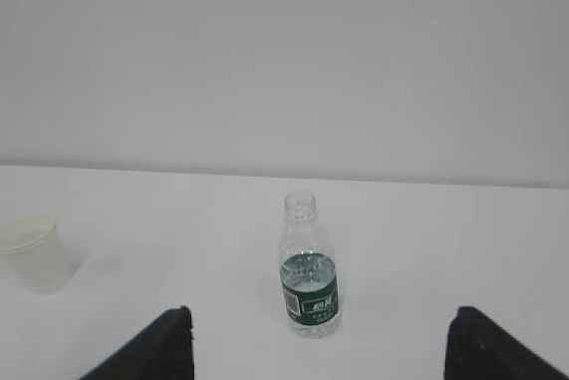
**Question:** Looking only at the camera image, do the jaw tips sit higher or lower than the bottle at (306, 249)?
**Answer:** lower

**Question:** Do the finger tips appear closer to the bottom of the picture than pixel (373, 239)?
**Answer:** yes

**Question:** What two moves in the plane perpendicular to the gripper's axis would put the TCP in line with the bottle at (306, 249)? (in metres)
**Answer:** 0.004 left, then 0.148 down

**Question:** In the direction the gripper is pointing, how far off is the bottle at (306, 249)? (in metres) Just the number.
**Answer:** 0.322

